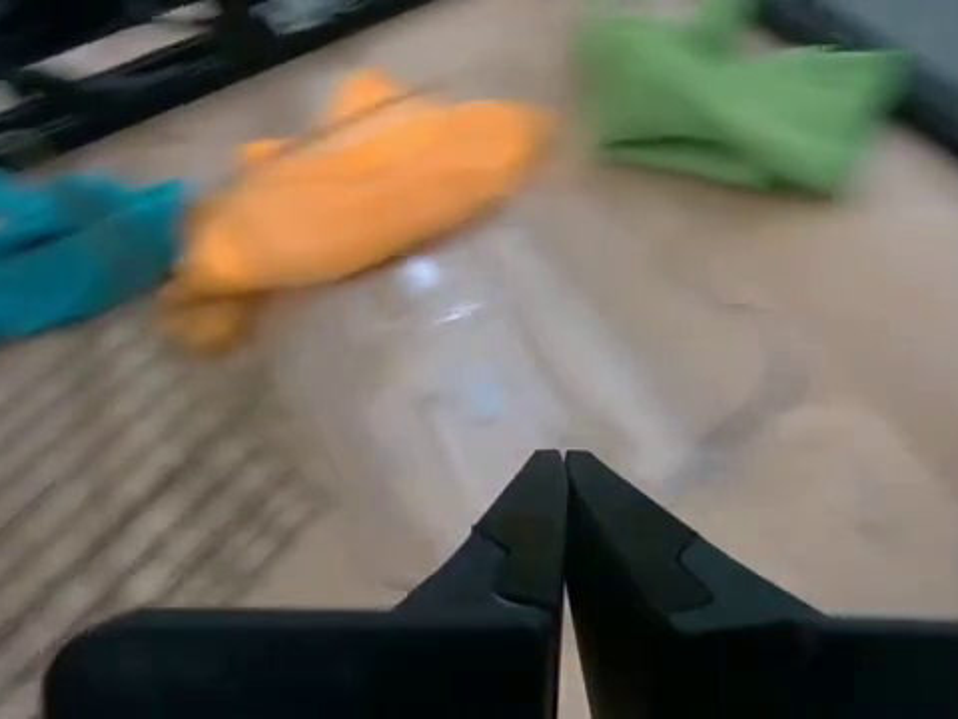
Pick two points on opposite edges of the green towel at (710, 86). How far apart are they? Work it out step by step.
True size ≈ 19.8 cm
Edge pixels: (579, 60), (880, 120)
Size in the image = √((880 - 579)² + (120 - 60)²) = 307 px
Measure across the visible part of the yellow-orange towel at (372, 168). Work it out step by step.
True size ≈ 25.4 cm
Edge pixels: (178, 268), (501, 102)
Size in the image = √((501 - 178)² + (268 - 102)²) = 363 px
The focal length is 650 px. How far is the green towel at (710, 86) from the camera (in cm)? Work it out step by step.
Depth = focal length × true size / size in the image = 650 × 19.8 / 307 = 41.9 cm
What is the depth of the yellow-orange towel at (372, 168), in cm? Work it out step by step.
Depth = focal length × true size / size in the image = 650 × 25.4 / 363 = 45.5 cm
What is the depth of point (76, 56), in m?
0.65
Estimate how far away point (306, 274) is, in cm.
41.9
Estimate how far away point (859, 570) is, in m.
0.28
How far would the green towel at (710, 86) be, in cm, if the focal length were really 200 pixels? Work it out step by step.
Depth = focal length × true size / size in the image = 200 × 19.8 / 307 = 12.9 cm
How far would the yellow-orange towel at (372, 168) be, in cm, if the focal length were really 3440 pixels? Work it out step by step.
Depth = focal length × true size / size in the image = 3440 × 25.4 / 363 = 240.7 cm
